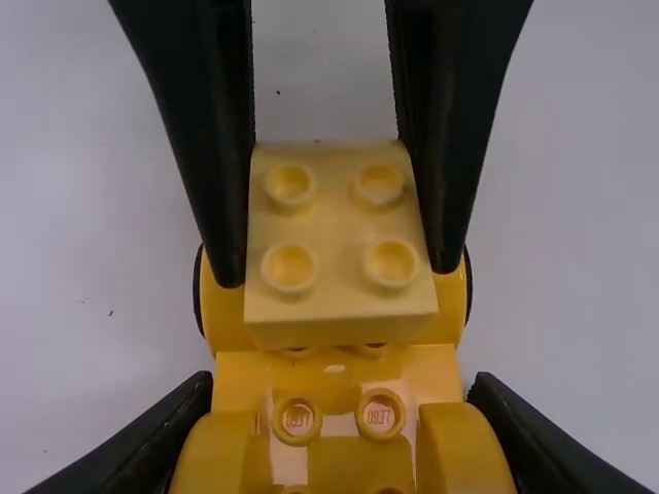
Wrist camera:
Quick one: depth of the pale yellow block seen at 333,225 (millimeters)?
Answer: It's 75 mm away.
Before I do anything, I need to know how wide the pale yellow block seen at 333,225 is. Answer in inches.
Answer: 1.3 in wide.
